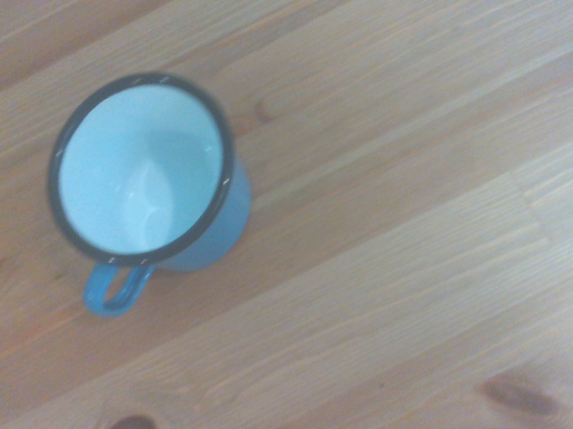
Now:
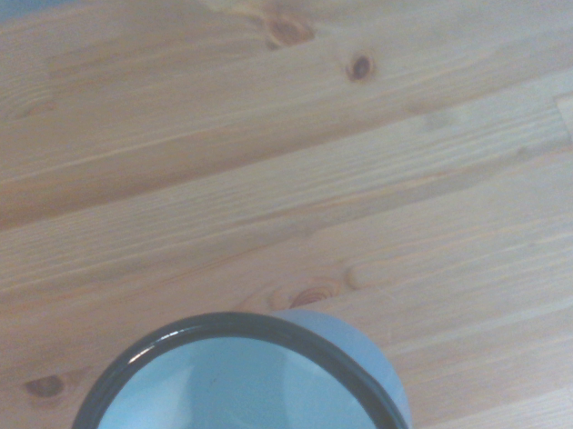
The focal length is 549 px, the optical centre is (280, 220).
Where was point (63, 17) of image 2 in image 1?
out of view
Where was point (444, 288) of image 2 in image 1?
[364, 98]
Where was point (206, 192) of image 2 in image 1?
[102, 54]
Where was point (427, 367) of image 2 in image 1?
[356, 183]
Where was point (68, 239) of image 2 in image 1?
out of view
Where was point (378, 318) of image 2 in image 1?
[299, 144]
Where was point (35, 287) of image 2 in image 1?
out of view
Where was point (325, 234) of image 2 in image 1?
[230, 70]
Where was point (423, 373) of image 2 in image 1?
[352, 189]
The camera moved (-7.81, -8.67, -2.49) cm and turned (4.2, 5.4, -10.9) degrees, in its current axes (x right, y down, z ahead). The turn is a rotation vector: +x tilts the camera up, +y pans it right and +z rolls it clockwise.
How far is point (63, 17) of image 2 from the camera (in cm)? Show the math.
Match in image 1: out of view, so can't triangulate
Estimated depth ≈ 42.3 cm
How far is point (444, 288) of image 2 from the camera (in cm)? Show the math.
Match in image 1: (364, 98)
Lens distortion: small
Without the rotation = (364, 98) rotated by (-4.2, -5.4, 10.9) degrees = (328, 153)
Disparity in y = 153 - 288 = -135 px
Pixels from centre = 153 - 220 = -67 px
Depth = (focal length × move down - pixels from centre × move ahead) / disparity = (549 × (-8.67) - (-67) × (-2.49)) / (-135) = (-4759.83 - 166.83) / (-135) = -4926.66 / (-135) = 36.5 cm
